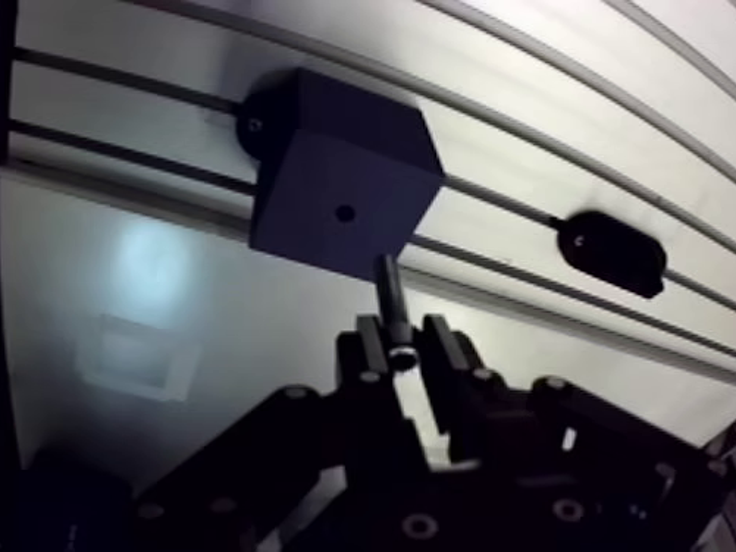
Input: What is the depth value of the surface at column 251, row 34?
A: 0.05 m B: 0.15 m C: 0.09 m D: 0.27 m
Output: D: 0.27 m
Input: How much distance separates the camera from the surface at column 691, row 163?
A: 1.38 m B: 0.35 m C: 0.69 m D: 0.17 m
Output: B: 0.35 m
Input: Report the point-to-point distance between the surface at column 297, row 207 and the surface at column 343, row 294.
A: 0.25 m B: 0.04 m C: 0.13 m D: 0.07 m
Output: C: 0.13 m
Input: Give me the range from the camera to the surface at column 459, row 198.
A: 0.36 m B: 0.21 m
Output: A: 0.36 m
